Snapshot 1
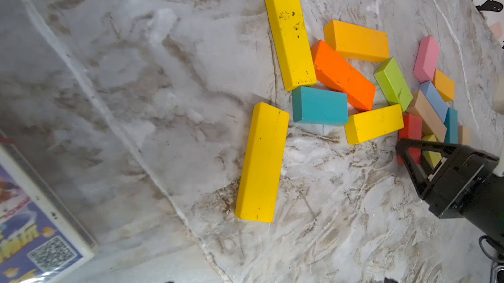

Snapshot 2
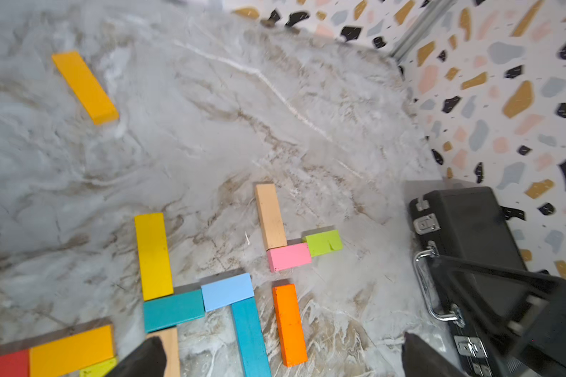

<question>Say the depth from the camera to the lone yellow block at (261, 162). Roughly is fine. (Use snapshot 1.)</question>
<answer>around 18 centimetres</answer>
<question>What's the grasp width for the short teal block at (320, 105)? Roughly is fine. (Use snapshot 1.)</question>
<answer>around 3 centimetres</answer>
